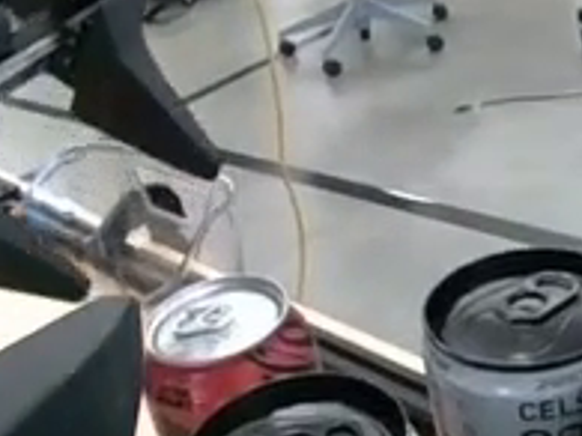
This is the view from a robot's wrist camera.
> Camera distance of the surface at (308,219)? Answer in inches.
From the lens, the surface at (308,219) is about 104.9 inches away.
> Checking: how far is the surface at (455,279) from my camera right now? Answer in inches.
From the lens, the surface at (455,279) is about 10.7 inches away.
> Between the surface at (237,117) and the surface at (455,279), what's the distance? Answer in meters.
Between the surface at (237,117) and the surface at (455,279), the distance is 3.227 meters.
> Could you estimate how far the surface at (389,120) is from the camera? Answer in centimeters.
The z-distance from the camera to the surface at (389,120) is 317.9 centimeters.
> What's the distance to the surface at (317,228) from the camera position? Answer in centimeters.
Seen from the camera, the surface at (317,228) lies at a depth of 261.9 centimeters.
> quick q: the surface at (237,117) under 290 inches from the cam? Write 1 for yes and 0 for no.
1
